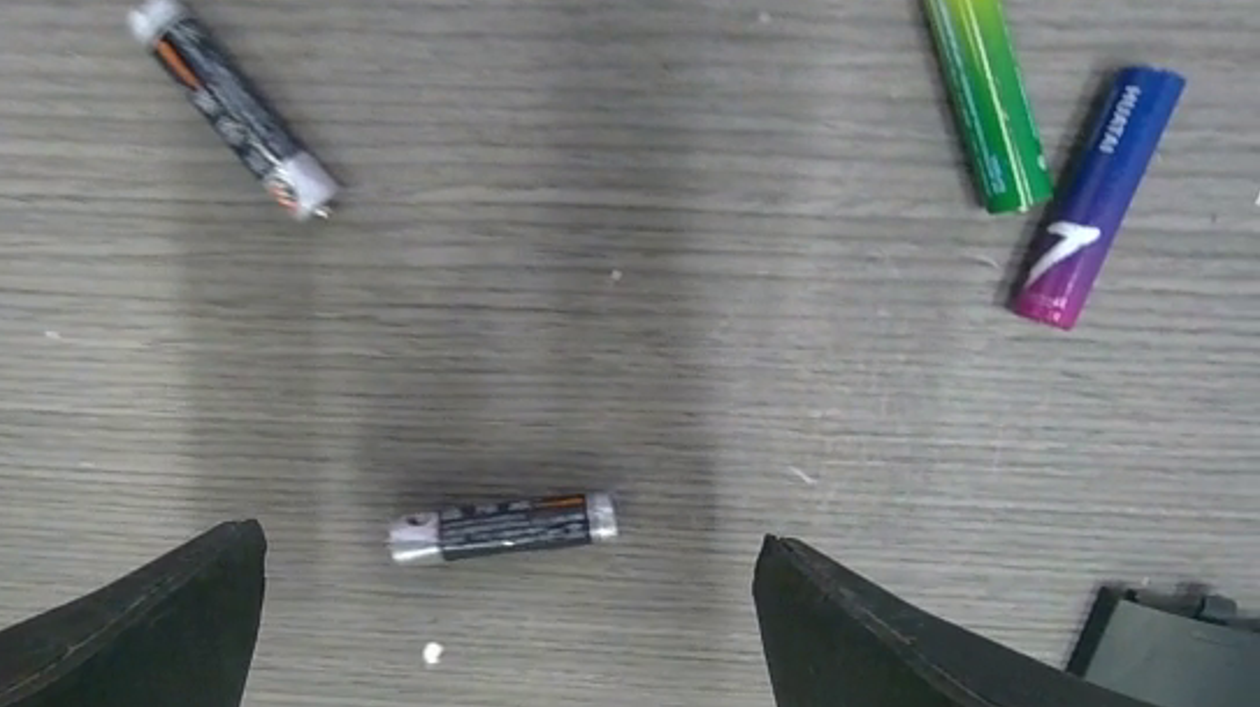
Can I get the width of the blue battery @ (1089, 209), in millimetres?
About 10 mm across.

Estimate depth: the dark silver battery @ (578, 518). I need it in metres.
Looks like 0.170 m.

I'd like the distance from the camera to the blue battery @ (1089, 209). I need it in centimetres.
14.8 cm.

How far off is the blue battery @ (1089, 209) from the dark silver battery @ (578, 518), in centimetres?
The distance is about 10.0 cm.

